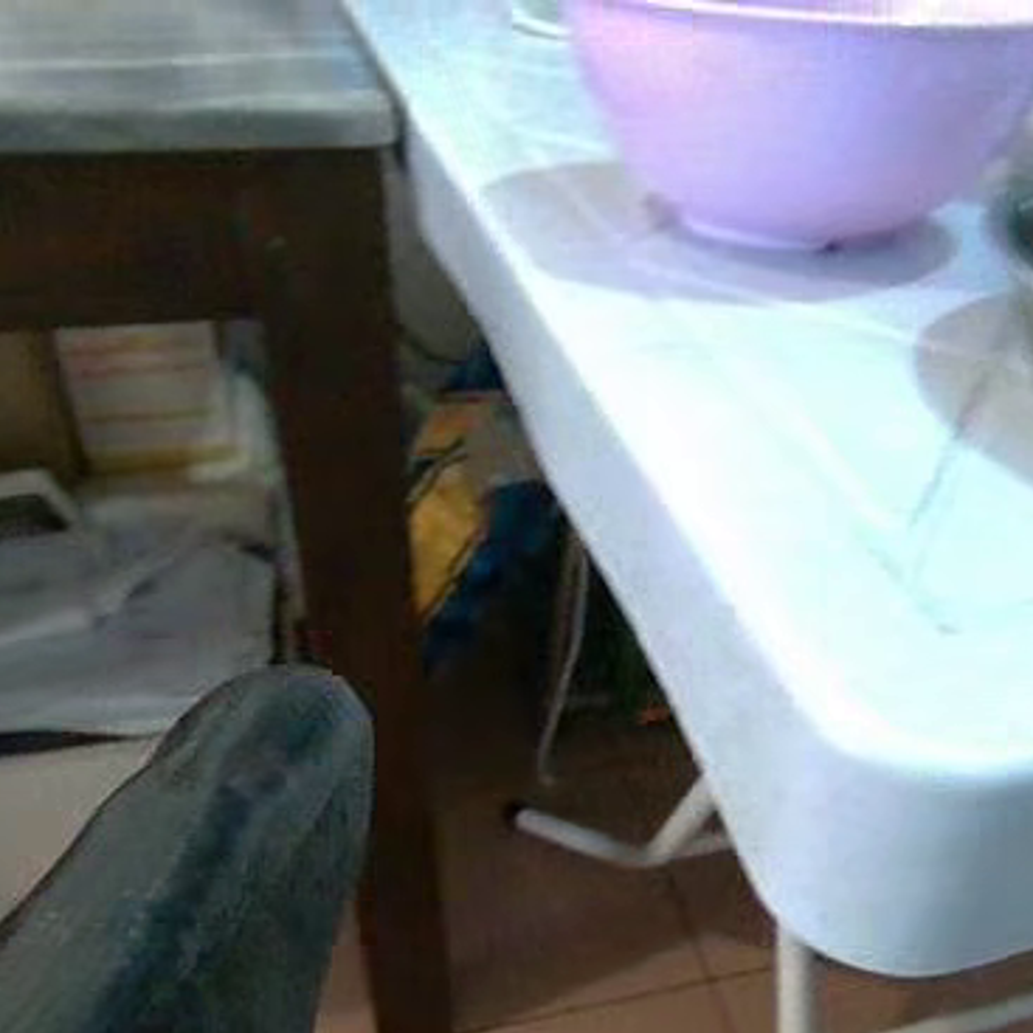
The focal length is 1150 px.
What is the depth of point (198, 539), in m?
1.015
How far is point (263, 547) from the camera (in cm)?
107.5
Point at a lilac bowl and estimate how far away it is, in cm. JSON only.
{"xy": [795, 125], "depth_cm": 29.1}
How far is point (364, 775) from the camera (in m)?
0.099
